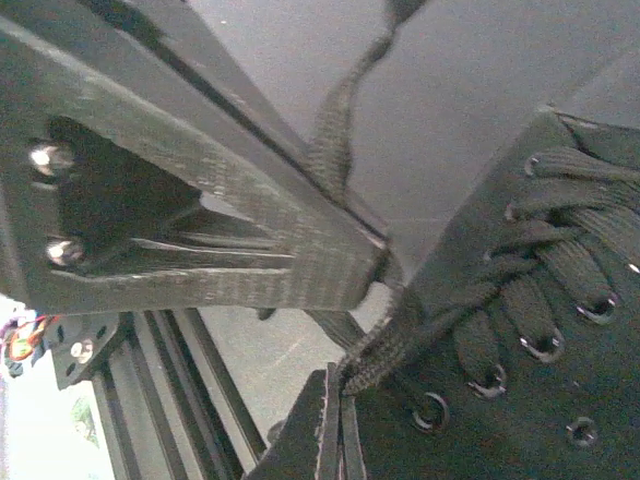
- Which of the surface at x=315, y=199 and the surface at x=508, y=407 is at the greater distance from the camera? Tell me briefly.
- The surface at x=508, y=407, it's more distant.
- If I'm looking through this camera, how far away is the surface at x=106, y=184? Tell me briefly.
- Its depth is about 91 mm.
- Estimate how far from the lens the surface at x=616, y=261 is. Tell me briefly.
- 104 mm from the camera.
- For the surface at x=587, y=120 and the surface at x=341, y=43, whose distance to the camera is larger? Tell me briefly.
- The surface at x=341, y=43 lies farther out.
- Can you tell how far the surface at x=513, y=301 is from the camera? Tell me briefly.
- Its depth is about 108 mm.
- Roughly how far is the surface at x=315, y=199 from the surface at x=341, y=43 in the actual scene? Tell me briefly.
- That's roughly 220 mm.
